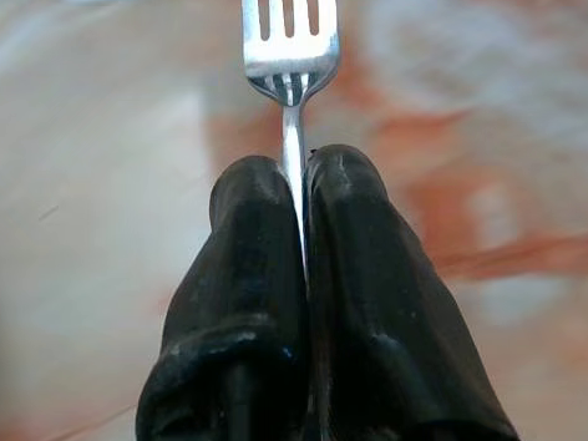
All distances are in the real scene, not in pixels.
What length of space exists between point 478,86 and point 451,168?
5.1 centimetres

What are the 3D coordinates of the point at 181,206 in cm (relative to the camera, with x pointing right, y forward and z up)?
(-4.2, 18.6, 0.5)

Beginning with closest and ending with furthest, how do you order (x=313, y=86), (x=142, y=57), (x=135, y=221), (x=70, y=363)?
(x=313, y=86)
(x=70, y=363)
(x=135, y=221)
(x=142, y=57)

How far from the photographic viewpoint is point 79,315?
0.532ft

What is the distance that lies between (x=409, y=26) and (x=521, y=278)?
0.133 meters

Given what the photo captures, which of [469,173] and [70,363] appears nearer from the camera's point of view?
[70,363]

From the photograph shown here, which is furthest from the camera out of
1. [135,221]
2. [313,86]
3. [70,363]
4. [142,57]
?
[142,57]

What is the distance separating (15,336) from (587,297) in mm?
199

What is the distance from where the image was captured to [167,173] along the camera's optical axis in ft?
0.634

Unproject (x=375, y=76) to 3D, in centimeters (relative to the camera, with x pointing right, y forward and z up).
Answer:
(3.7, 23.0, 6.5)

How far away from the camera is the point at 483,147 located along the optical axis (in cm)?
21.8

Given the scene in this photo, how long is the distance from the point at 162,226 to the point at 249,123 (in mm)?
58

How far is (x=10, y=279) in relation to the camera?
167mm

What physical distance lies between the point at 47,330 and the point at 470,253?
0.151m

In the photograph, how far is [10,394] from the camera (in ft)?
0.486

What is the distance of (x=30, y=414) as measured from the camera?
0.146 metres

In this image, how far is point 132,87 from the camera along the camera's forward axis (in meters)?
0.214

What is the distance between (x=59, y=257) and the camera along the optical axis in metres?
0.172

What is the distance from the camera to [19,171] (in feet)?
0.620

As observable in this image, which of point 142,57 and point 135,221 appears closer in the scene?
point 135,221

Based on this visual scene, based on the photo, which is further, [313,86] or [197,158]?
[197,158]

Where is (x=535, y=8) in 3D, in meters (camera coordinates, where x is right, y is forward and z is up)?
(0.124, 0.263, 0.110)

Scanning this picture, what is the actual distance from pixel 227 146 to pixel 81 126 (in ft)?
0.197
